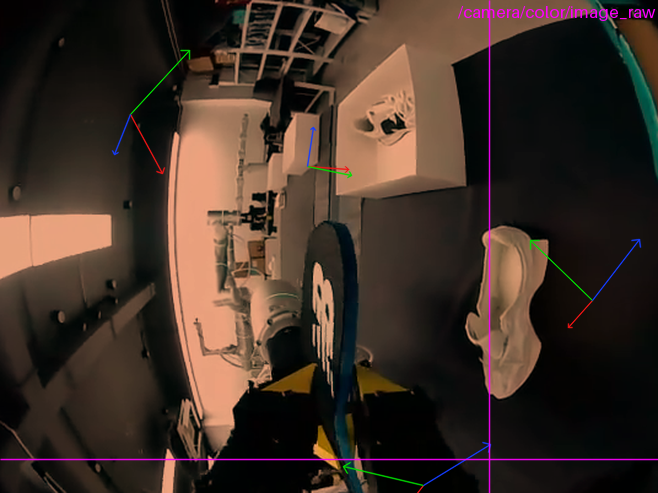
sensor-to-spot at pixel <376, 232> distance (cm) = 83
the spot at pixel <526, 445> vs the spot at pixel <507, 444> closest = spot at pixel <526, 445>
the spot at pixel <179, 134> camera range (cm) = 393
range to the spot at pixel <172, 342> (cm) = 422
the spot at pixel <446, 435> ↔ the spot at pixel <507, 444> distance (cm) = 20
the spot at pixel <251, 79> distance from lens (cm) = 391
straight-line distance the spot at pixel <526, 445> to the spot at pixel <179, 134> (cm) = 546
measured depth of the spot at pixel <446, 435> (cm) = 46
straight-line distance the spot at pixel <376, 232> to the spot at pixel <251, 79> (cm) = 466
